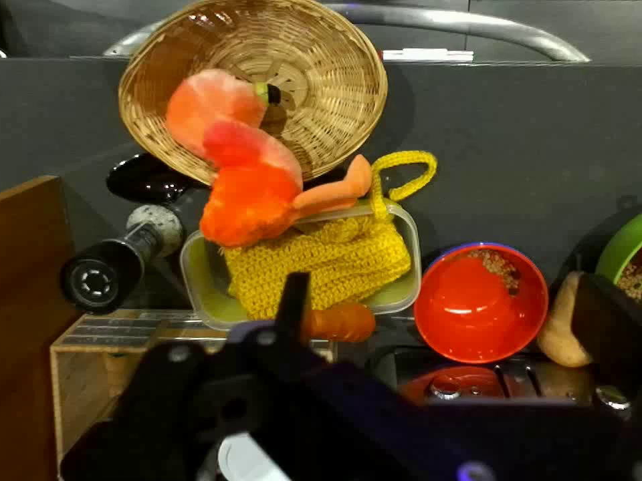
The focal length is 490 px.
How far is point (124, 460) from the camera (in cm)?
7.9
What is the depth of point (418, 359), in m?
0.56
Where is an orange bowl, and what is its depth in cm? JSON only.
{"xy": [477, 323], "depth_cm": 56.3}
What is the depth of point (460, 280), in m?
0.55
